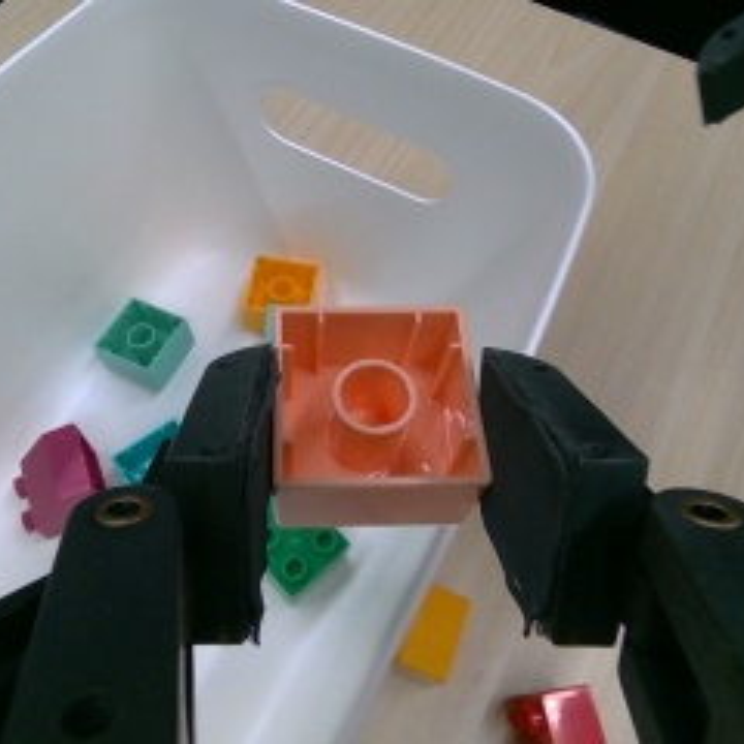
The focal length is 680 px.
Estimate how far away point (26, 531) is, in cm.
27.5
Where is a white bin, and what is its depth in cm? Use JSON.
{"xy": [100, 187], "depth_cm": 27.3}
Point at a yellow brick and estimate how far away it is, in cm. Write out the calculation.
Location: (429, 649)
Edge pixels: (417, 678), (454, 592)
Apparent span = √((454 − 417)² + (678 − 592)²) = 94 px
Physical span ≈ 3.3 cm
Depth = focal length × physical span ÷ apparent span = 680 × 3.3 ÷ 94 = 23.9 cm
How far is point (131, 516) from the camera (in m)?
0.069
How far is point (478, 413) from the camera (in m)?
0.094
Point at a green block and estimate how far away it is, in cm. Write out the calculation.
Location: (147, 342)
Edge pixels: (116, 321), (176, 365)
Apparent span = √((176 − 116)² + (365 − 321)²) = 74 px
Physical span ≈ 3.5 cm
Depth = focal length × physical span ÷ apparent span = 680 × 3.5 ÷ 74 = 32.2 cm
